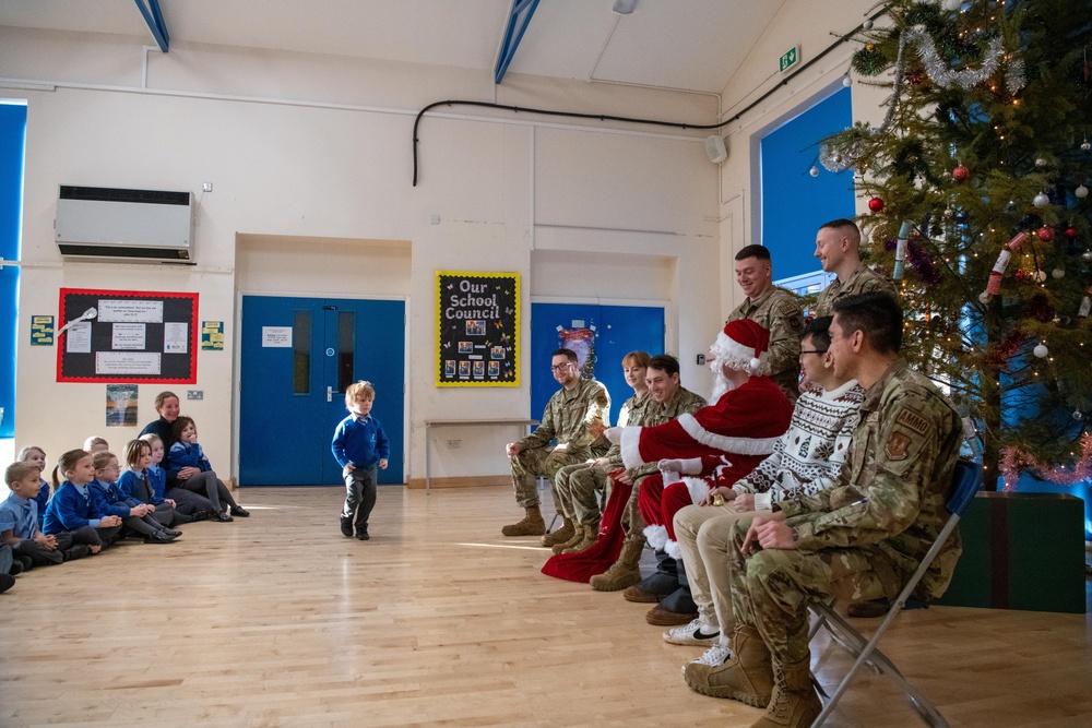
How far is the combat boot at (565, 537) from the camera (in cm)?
444.3
